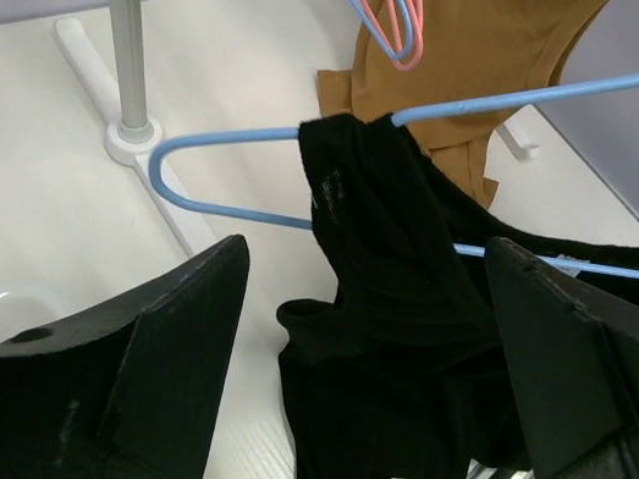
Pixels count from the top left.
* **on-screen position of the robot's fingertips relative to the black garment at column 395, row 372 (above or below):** above
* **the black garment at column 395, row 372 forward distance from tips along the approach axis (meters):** 0.08
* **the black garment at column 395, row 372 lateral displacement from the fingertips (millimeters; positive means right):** 18
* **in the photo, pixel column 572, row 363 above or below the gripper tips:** below
